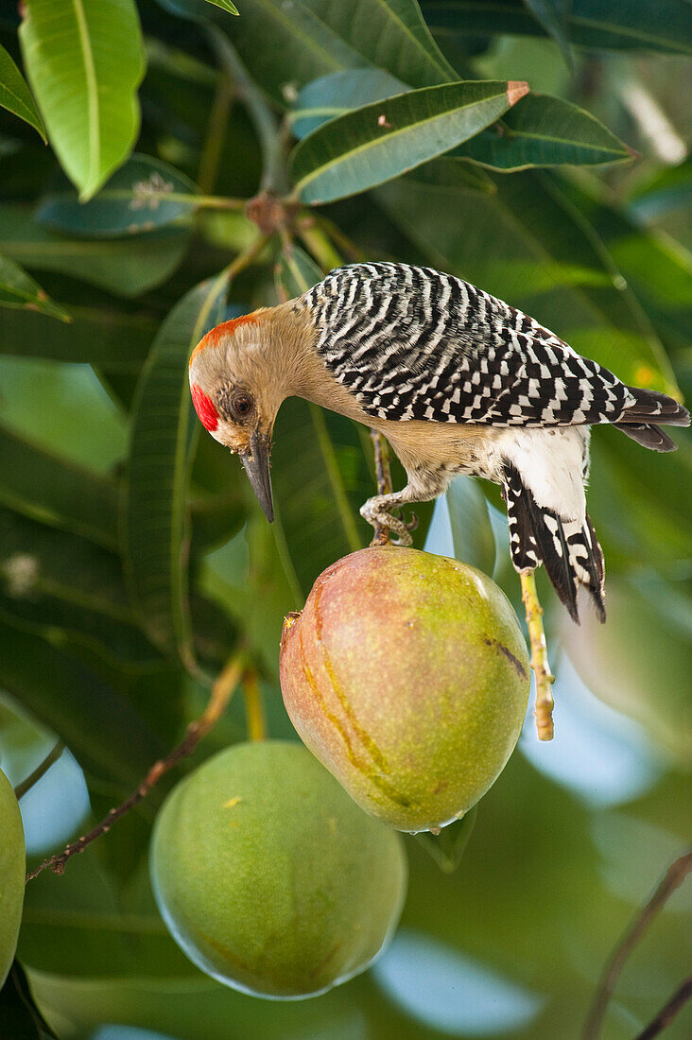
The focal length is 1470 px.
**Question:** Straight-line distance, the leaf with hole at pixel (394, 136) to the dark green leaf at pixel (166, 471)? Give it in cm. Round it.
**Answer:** Approximately 17 centimeters.

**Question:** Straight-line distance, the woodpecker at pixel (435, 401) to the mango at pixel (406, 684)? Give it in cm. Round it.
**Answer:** Approximately 10 centimeters.

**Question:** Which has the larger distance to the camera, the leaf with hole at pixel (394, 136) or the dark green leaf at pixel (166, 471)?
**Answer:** The dark green leaf.

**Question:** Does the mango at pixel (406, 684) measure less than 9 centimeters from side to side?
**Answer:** Yes.

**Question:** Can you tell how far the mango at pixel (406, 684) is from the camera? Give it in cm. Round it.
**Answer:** Approximately 45 centimeters.

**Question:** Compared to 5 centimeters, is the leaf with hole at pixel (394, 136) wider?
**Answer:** No.

